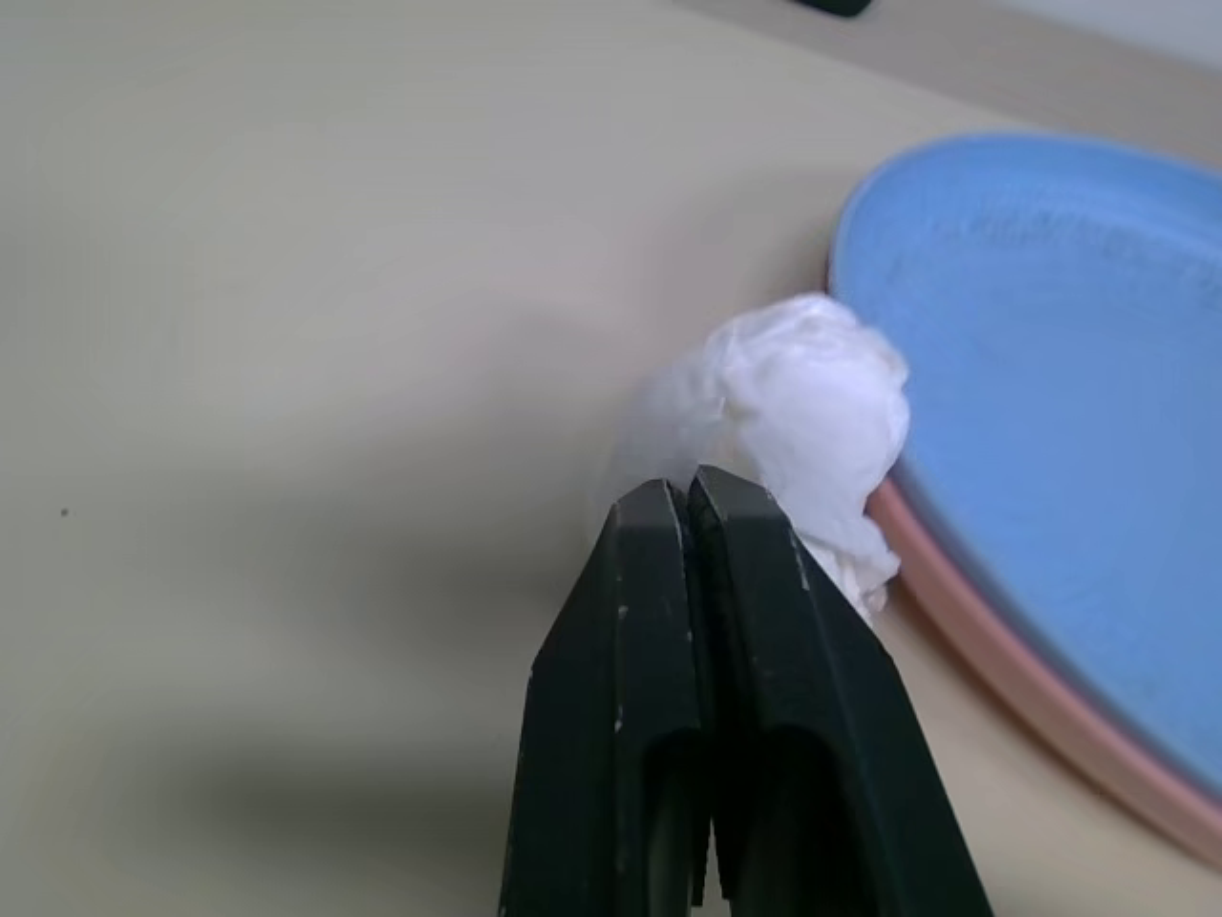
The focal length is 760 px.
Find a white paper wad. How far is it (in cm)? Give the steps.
Pixel: (804, 428)
Endpoints: (647, 385), (887, 472)
Apparent span = sqrt((887 - 647)^2 + (472 - 385)^2) = 255 px
Physical span ≈ 3.8 cm
Distance from the camera = focal length * physical span / apparent span = 760 * 3.8 / 255 = 11.3 cm
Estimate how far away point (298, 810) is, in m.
0.10
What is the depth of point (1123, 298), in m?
0.22
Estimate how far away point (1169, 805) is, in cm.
11.6
